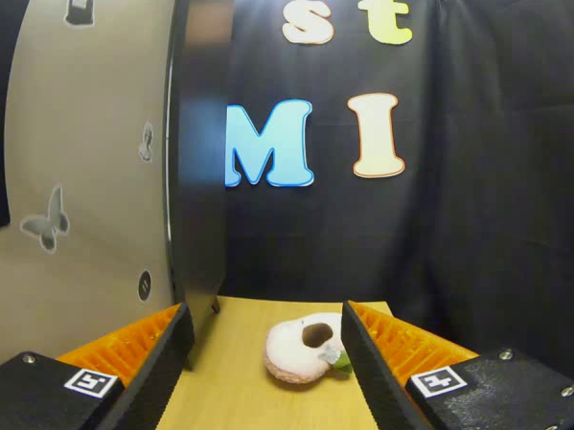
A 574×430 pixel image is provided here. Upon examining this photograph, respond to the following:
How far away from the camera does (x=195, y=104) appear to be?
1.326 feet

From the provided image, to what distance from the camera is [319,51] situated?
2.870 feet

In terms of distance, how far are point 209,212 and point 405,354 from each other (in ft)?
1.614

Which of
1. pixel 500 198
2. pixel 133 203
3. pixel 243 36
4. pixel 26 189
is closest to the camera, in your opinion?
pixel 26 189

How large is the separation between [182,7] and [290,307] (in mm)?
761

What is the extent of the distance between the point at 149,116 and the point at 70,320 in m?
0.250

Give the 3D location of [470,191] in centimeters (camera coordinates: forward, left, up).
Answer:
(75.8, -52.1, 5.7)

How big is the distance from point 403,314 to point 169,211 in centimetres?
86.9

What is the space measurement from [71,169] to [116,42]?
0.136m

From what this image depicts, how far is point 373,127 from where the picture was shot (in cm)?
87.8

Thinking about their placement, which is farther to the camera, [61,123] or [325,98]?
[325,98]

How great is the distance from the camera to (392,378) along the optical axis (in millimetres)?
88

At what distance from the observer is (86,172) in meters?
0.198

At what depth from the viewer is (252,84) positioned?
87.7cm

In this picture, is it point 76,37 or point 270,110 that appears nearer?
point 76,37

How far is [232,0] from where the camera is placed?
1.727ft

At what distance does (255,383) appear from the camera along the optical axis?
49.4 centimetres

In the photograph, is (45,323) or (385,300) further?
(385,300)

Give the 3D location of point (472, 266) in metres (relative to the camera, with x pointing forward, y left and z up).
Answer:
(0.731, -0.510, -0.181)

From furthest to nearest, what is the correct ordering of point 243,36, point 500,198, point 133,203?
point 243,36 → point 500,198 → point 133,203

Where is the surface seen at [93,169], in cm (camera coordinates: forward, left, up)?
(20.7, 15.4, 3.6)

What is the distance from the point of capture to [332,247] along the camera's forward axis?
92.0 centimetres

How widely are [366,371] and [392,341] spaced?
18mm
